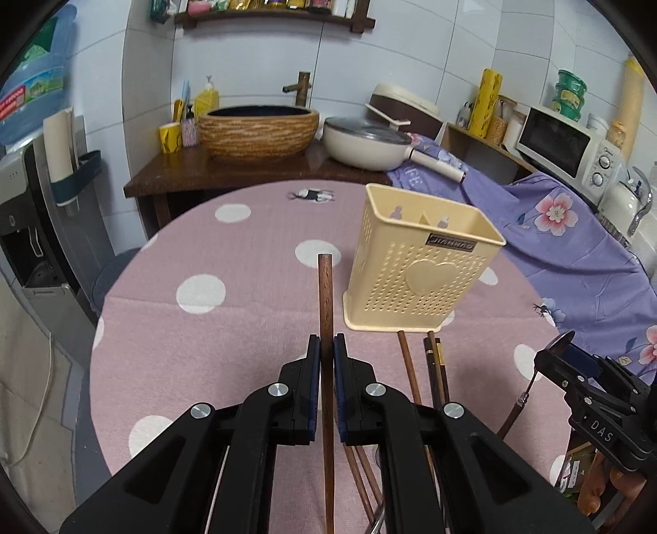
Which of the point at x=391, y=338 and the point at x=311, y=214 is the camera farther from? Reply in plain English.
The point at x=311, y=214 is deeper.
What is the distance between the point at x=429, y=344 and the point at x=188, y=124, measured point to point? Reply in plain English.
Around 970 mm, point to point.
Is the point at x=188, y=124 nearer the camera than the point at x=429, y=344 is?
no
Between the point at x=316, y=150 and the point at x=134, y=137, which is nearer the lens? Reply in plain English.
The point at x=134, y=137 is closer to the camera.
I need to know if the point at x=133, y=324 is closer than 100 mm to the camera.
no
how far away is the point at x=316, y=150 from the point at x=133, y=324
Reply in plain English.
They're about 772 mm apart.
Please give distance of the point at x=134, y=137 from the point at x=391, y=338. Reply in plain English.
roughly 858 mm
